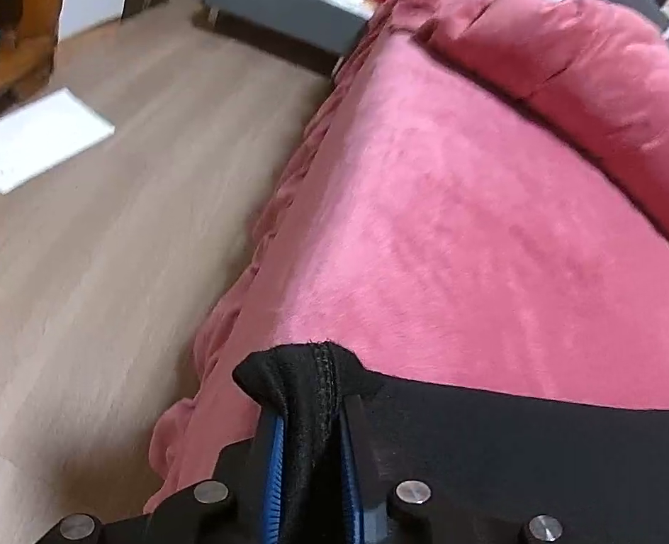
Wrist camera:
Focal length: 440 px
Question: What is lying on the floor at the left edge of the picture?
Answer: It is a flat white rectangular sheet that looks like paper.

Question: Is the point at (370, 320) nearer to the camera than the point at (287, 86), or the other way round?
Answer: the point at (370, 320)

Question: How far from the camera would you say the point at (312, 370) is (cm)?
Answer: approx. 11.5 centimetres

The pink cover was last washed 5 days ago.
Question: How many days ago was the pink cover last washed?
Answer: 5 days ago

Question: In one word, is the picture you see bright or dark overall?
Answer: Bright

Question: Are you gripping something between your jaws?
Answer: Yes, a piece of fabric.

